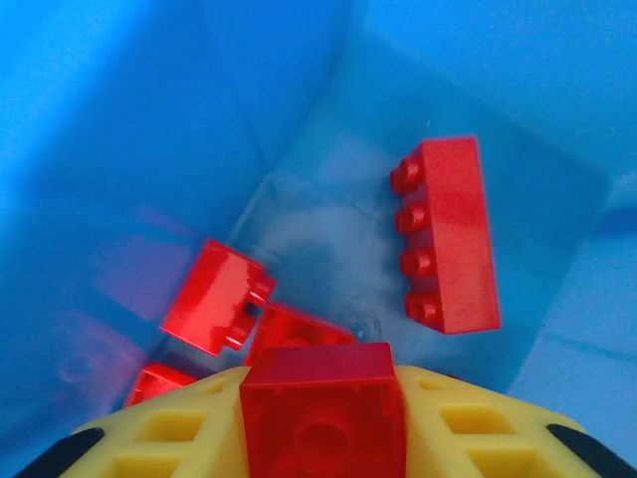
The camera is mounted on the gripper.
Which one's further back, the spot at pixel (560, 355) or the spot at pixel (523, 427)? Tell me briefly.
the spot at pixel (560, 355)

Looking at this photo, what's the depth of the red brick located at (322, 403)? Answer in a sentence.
Its depth is about 3.0 inches.

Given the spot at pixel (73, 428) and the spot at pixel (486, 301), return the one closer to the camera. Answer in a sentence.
The spot at pixel (73, 428) is nearer the lens.

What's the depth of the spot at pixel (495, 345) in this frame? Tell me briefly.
Somewhere near 6.1 inches.

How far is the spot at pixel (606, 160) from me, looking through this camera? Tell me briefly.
Depth: 6.3 inches.

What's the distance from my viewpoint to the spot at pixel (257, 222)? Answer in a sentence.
It's 6.0 inches away.

